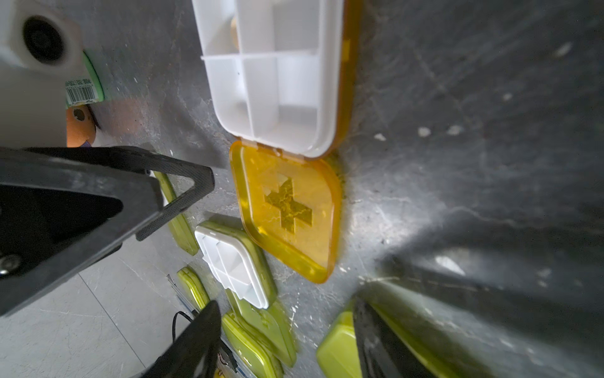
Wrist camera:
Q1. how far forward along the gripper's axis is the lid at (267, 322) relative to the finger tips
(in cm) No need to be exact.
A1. 8 cm.

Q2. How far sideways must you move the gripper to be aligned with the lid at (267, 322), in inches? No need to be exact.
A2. Left 1 in.

